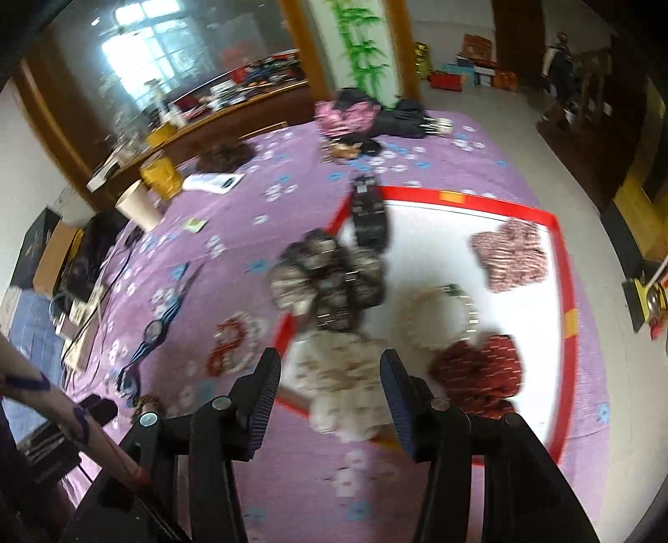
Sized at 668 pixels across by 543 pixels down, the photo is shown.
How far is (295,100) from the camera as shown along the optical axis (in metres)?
0.58

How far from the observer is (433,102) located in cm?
203.5

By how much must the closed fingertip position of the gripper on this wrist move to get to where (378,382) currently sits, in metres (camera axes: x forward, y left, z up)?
(0.042, -0.033, -0.031)

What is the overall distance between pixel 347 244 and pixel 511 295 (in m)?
0.19

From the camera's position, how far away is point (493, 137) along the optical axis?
1.53m

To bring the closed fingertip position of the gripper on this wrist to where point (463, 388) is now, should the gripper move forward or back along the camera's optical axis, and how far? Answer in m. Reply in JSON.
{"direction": "forward", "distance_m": 0.021}

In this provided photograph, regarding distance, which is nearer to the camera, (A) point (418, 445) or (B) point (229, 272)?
(A) point (418, 445)

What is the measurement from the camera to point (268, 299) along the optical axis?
0.28 meters

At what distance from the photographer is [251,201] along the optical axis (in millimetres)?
398

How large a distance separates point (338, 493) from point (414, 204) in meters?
0.32

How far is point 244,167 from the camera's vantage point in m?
0.47

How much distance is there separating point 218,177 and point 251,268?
0.28 meters

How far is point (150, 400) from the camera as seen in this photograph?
24.5 centimetres

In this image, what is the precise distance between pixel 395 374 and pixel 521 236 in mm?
212

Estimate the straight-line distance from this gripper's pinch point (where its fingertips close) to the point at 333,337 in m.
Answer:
0.06

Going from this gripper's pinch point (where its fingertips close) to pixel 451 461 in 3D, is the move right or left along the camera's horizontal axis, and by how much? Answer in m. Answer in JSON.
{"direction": "right", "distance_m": 0.031}

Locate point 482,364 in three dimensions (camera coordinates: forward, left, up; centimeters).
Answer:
(15.5, -10.9, -5.5)

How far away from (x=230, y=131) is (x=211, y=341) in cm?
68.2

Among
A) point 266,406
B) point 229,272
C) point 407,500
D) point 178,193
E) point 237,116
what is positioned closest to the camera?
point 266,406

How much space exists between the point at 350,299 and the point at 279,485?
0.18 metres

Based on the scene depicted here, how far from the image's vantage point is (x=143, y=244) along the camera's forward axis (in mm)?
437

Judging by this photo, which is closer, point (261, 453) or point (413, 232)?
point (261, 453)

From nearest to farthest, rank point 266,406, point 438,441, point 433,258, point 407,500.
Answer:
point 438,441, point 266,406, point 407,500, point 433,258

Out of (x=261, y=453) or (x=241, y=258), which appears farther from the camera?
(x=241, y=258)

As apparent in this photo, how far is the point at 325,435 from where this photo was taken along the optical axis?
194mm

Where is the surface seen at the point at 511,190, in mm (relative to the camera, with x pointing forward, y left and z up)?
(279, -260, 139)

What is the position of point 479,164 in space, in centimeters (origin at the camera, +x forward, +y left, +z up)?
(31.9, -23.6, 19.4)
